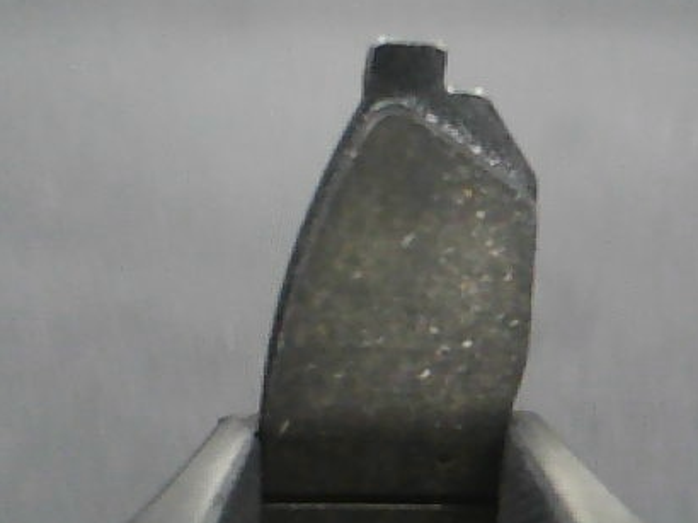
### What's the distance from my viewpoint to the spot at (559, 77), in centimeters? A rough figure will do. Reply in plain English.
Relative to the camera, the spot at (559, 77) sits at a depth of 60 cm.

